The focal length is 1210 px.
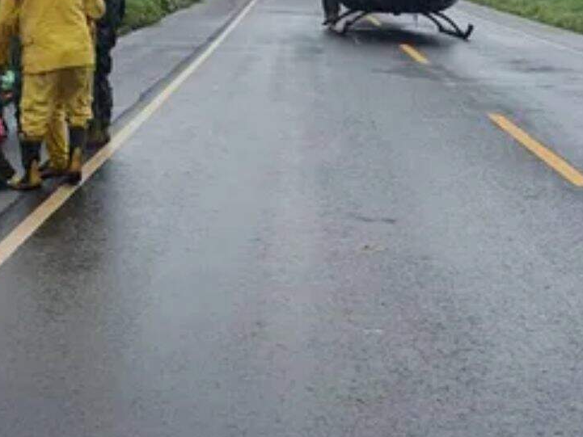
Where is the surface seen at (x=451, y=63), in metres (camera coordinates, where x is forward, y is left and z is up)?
(20.04, -2.56, 2.52)

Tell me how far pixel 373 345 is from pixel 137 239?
2302 mm

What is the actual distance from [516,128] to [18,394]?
9.06 meters

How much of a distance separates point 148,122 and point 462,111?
381 centimetres

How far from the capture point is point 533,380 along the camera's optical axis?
206 inches

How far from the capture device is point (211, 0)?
41168 millimetres

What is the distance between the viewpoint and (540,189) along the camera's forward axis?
958 cm

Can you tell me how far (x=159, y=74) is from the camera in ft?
55.9

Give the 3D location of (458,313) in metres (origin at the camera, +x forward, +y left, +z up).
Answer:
(6.17, -0.82, -0.47)

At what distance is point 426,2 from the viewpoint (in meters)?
23.8

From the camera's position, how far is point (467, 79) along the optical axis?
17580 mm

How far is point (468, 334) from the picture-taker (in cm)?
583

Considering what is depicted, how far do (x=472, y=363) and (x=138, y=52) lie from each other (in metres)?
16.3

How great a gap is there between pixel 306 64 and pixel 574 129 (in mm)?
6921

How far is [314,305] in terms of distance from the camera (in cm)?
619

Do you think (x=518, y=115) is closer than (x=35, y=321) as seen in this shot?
No

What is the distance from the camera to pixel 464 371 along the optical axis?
531cm

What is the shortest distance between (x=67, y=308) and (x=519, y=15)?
33546 mm

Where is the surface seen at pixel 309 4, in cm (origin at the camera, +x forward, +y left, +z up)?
(3859, -54, 681)
